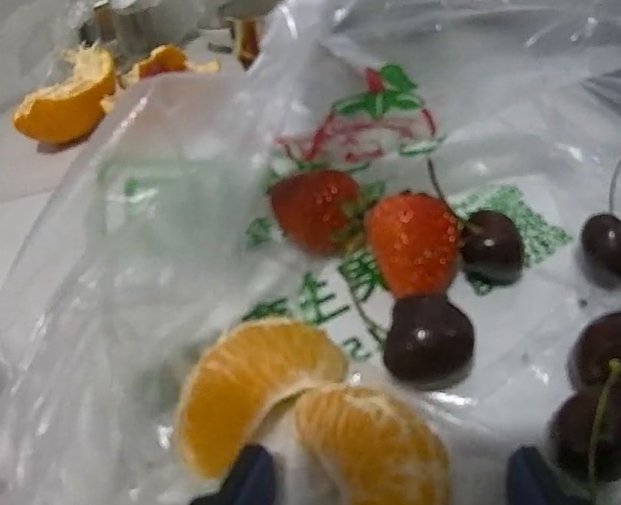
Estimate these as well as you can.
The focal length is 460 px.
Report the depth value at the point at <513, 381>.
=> roughly 131 mm
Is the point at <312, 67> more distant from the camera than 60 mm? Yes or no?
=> yes
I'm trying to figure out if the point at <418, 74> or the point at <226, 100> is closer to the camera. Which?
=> the point at <226, 100>
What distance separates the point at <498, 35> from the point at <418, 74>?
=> roughly 42 mm
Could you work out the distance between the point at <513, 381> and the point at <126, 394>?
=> roughly 118 mm
